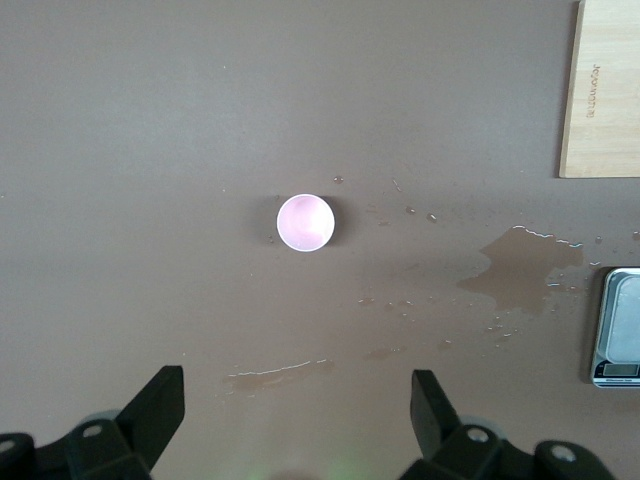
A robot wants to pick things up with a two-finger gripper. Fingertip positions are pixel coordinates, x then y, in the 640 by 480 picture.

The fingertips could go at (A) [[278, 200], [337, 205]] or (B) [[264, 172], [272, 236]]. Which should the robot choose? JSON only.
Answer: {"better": "A", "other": "slips"}

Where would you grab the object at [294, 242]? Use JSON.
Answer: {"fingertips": [[277, 209], [336, 230]]}

